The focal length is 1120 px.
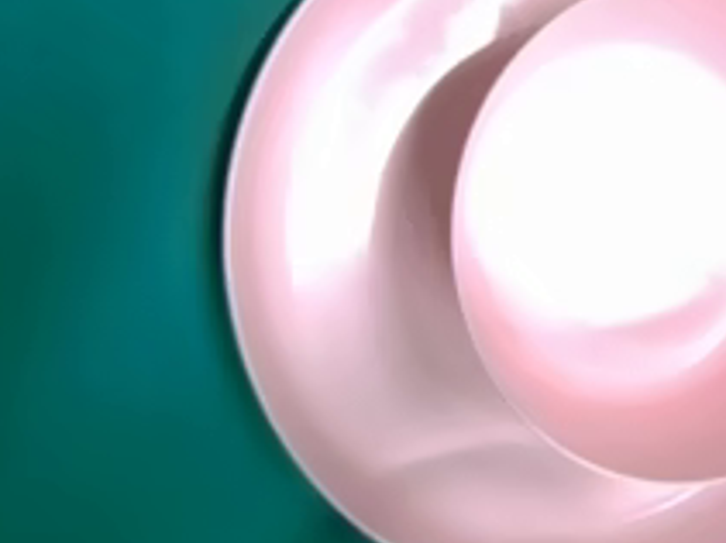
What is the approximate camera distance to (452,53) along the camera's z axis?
280 millimetres

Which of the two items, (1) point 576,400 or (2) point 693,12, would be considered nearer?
(2) point 693,12

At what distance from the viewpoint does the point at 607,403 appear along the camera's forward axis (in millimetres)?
285

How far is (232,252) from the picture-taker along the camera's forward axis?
26.5cm

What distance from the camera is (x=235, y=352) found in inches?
11.36

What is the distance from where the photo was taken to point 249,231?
0.268 metres

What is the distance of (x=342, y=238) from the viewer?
27.9cm

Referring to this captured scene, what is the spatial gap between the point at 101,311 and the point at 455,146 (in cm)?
9.3

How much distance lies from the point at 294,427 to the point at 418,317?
42mm

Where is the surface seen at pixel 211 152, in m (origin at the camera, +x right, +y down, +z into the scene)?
(-0.034, -0.028, 0.285)

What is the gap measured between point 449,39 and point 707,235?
0.086 metres

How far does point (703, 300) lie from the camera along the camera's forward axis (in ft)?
0.971

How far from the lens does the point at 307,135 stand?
0.893 ft

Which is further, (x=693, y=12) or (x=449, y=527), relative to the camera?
(x=449, y=527)

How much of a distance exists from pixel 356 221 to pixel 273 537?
0.084m

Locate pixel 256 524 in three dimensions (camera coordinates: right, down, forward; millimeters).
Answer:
(-25, 64, 293)

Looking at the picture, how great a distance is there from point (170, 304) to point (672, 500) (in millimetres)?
140

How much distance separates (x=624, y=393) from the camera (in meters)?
0.289

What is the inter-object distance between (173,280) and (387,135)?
62mm

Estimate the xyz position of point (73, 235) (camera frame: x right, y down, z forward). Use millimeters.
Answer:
(-64, -8, 282)
